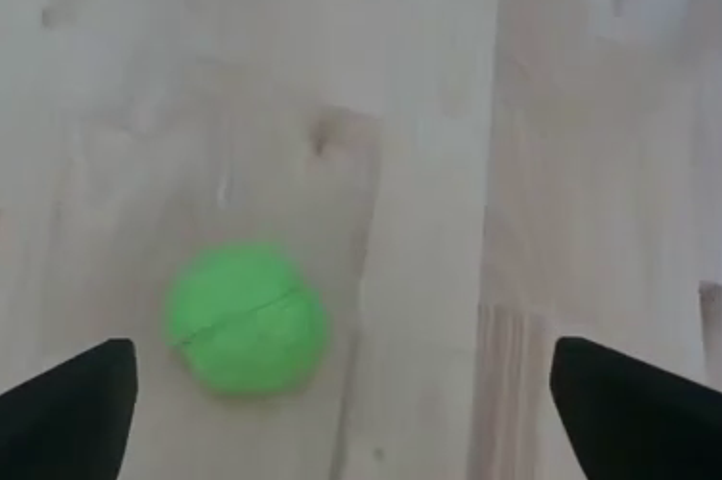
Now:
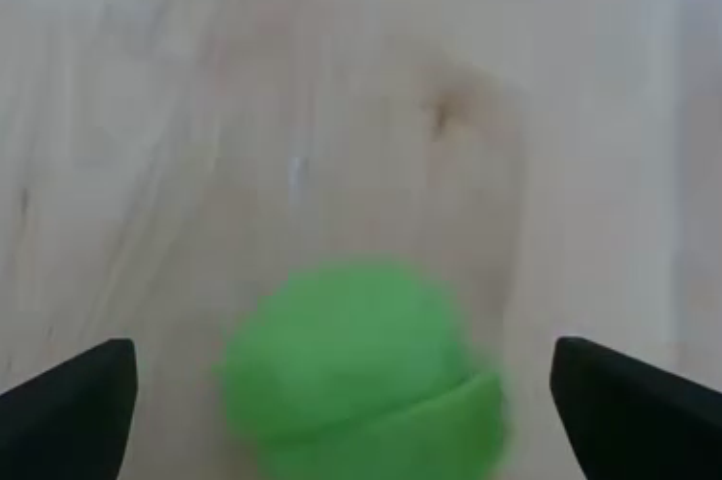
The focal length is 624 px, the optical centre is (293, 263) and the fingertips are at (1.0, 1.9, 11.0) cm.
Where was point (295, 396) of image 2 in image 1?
[191, 318]
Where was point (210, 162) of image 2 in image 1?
[168, 190]
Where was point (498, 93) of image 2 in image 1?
[359, 125]
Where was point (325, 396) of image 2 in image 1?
[206, 315]
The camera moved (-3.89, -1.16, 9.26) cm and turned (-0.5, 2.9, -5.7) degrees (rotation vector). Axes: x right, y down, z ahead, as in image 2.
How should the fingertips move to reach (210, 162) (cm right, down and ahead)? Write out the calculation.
Same point in image 1: (168, 190)
Lens distortion: small
Without the rotation = (168, 190) rotated by (0.5, -2.9, 5.7) degrees = (143, 170)
Disparity in x = 143 - 210 = -67 px
Pixels from centre = 143 - 293 = -150 px
Depth = (focal length * move right - pixels from centre * move ahead) / disparity = (624 * (-3.89) - (-150) * 9.26) / (-67) = (-2427.36 - (-1389)) / (-67) = -1038.36 / (-67) = 15.5 cm
Right of the camera = (x - centre x) * depth / focal length = (210 - 293) * 15.5 / 624 = -2.1 cm
Down from the camera = (y - centre y) * depth / focal length = (162 - 263) * 15.5 / 624 = -2.5 cm
From the fingertips = (right, down, depth) - fingertips = (-2.1, -2.5, 15.5) - (1.0, 1.9, 11.0) = (-3.1, -4.4, 4.5) cm
Would the fingertips close on that exact spot? no
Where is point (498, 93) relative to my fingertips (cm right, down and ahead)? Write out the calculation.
Same point in image 1: (359, 125)
Lens distortion: small
Without the rotation = (359, 125) rotated by (0.5, -2.9, 5.7) degrees = (341, 126)
Disparity in x = 341 - 498 = -157 px
Pixels from centre = 341 - 293 = 48 px
Depth = (focal length * move right - pixels from centre * move ahead) / disparity = (624 * (-3.89) - 48 * 9.26) / (-157) = (-2427.36 - 444.48) / (-157) = -2871.84 / (-157) = 18.3 cm
Right of the camera = (x - centre x) * depth / focal length = (498 - 293) * 18.3 / 624 = 6.0 cm
Down from the camera = (y - centre y) * depth / focal length = (93 - 263) * 18.3 / 624 = -5.0 cm
From the fingertips = (right, down, depth) - fingertips = (6.0, -5.0, 18.3) - (1.0, 1.9, 11.0) = (5.0, -6.9, 7.3) cm
Would the fingertips close on that exact spot? no
